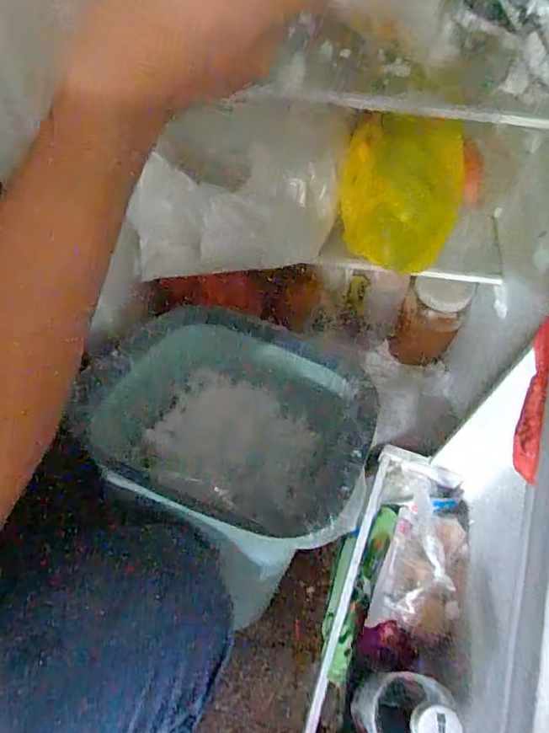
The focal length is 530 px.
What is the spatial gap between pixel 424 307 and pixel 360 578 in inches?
12.98

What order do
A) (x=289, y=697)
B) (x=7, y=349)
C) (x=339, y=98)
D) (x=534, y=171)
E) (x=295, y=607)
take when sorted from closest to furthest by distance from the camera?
1. (x=7, y=349)
2. (x=339, y=98)
3. (x=534, y=171)
4. (x=289, y=697)
5. (x=295, y=607)

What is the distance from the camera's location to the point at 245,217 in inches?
20.25

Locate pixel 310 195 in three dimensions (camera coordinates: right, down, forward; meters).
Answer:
(0.036, -0.171, 0.536)

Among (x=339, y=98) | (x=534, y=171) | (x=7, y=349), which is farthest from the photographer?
(x=534, y=171)

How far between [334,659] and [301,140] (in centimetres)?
48.6

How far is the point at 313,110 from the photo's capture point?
540 millimetres

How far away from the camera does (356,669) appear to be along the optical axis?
451 millimetres

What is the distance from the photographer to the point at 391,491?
566 millimetres

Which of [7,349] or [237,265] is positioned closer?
[7,349]

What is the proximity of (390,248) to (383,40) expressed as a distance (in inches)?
7.63

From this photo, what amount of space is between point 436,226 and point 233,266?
0.682ft

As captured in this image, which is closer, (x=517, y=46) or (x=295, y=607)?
(x=517, y=46)

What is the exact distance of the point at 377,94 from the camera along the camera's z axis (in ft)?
1.374

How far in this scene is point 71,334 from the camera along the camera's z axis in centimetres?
32.0

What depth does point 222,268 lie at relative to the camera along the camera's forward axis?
1.816 ft

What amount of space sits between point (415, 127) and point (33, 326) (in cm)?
41.8

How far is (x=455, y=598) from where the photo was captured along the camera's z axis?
51.1 centimetres

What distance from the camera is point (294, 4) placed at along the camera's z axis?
25.6cm

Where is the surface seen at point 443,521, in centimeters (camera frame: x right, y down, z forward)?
(17.6, 16.1, 55.9)

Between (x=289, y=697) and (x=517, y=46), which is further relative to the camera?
(x=289, y=697)

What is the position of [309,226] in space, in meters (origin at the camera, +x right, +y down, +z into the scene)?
(0.036, -0.145, 0.553)

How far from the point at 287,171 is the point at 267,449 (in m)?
0.284
